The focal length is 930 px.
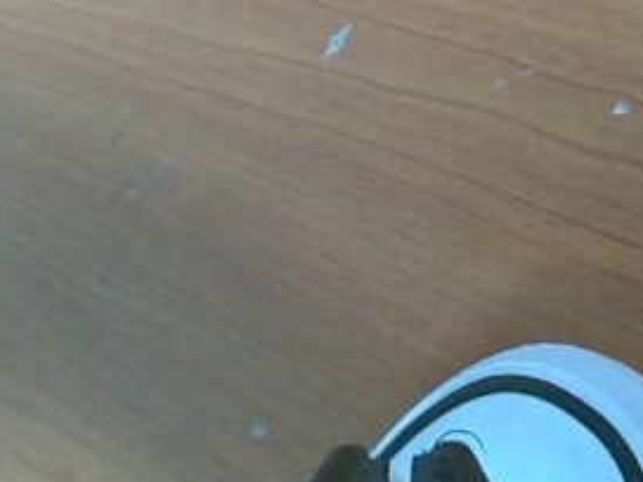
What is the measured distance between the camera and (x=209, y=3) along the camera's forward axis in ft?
1.108

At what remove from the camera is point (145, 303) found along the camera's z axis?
0.317m

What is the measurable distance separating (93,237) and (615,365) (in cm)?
21.0

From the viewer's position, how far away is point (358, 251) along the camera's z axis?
0.271 m

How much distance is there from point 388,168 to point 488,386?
0.094m

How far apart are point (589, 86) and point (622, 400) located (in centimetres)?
9.4

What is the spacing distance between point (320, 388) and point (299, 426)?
1.2cm

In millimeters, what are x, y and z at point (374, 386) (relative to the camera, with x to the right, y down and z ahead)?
(15, 39, 256)

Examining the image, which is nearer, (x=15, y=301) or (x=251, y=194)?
(x=251, y=194)

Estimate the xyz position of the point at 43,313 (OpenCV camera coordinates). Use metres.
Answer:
(-0.100, 0.025, 0.347)

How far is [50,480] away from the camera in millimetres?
323

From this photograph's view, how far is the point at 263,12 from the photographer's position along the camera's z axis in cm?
31.9

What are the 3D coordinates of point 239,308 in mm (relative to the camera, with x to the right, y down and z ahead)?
(-25, 20, 292)

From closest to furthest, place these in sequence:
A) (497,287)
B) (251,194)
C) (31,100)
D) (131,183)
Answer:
(497,287) < (251,194) < (131,183) < (31,100)

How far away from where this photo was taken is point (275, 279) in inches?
11.30

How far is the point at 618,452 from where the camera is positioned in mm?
174

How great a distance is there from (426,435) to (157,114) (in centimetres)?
18.2

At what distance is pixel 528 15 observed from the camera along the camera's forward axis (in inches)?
10.04

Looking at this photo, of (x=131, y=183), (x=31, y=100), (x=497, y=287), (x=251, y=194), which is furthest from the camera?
(x=31, y=100)

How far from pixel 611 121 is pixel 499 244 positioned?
0.043m

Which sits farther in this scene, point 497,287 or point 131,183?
point 131,183

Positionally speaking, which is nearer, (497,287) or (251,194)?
(497,287)

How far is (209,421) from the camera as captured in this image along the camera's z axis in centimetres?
28.9
